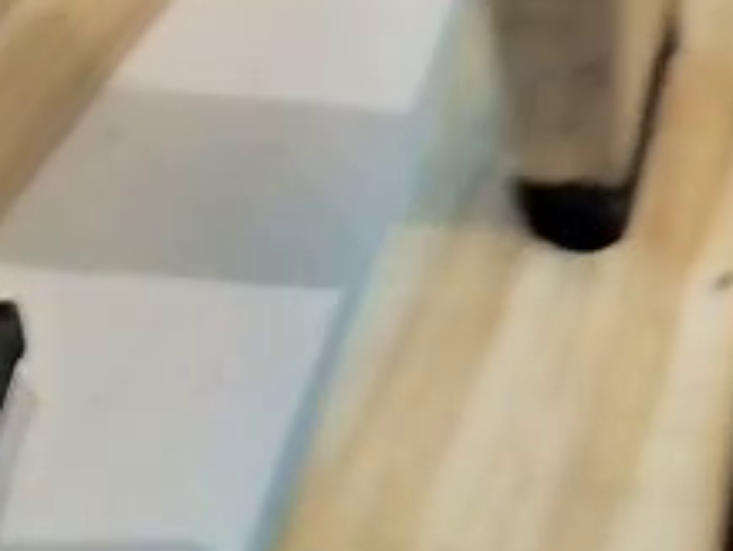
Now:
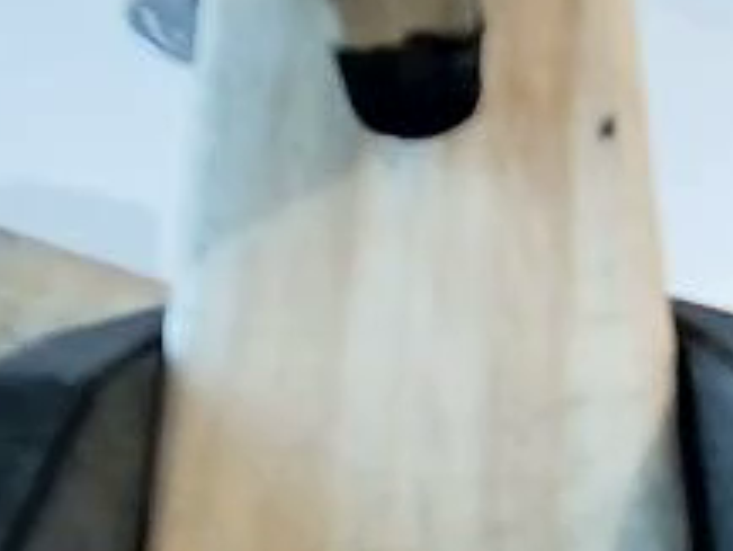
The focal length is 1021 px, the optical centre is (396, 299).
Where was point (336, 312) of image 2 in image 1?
moved
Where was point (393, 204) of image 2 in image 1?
moved
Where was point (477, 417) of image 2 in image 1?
moved
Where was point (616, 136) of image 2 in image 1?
moved
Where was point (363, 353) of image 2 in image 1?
moved
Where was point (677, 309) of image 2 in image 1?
on the gripper
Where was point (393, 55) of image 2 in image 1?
on the gripper
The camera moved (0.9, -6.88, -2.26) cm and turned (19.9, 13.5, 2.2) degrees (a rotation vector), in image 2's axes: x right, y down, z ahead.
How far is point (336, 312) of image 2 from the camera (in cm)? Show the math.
In image 1: it moved, so can't triangulate
Estimated depth ≈ 8.6 cm
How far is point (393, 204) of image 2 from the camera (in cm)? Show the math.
In image 1: it moved, so can't triangulate
Estimated depth ≈ 8.9 cm
